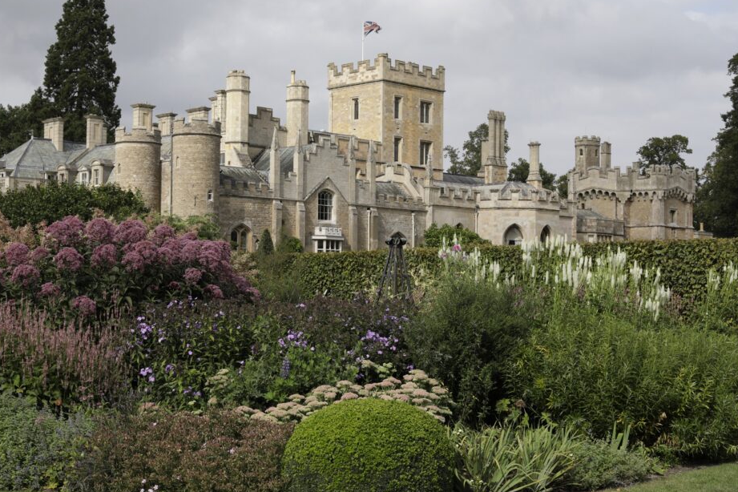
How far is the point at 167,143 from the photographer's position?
51.2 m

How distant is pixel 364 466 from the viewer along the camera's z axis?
26.0 feet

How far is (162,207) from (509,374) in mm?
32962

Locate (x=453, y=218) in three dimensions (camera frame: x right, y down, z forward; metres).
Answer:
(4.72, -1.54, 52.69)

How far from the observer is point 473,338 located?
37.4 feet

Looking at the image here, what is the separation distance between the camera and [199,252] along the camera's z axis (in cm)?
1353

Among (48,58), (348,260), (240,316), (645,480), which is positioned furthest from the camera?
(48,58)

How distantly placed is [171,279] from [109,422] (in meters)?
4.25

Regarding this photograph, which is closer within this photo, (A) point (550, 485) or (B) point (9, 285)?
(A) point (550, 485)

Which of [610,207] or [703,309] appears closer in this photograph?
[703,309]

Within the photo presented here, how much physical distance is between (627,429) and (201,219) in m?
24.3

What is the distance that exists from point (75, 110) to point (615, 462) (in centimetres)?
5890

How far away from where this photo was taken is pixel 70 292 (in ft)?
40.5

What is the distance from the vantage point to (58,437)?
9.17 meters

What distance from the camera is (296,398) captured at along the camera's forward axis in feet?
32.9

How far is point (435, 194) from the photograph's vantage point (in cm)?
5185

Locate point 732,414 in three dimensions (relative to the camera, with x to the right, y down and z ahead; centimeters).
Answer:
(413, 192, 1077)

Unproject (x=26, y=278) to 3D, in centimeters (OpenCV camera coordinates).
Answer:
(-451, 43, 1243)

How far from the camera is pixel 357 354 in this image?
11.4 metres

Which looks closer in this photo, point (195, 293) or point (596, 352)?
point (596, 352)

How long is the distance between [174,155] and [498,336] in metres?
31.8

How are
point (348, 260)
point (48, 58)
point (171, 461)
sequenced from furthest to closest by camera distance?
point (48, 58) → point (348, 260) → point (171, 461)

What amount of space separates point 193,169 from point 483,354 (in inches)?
1214
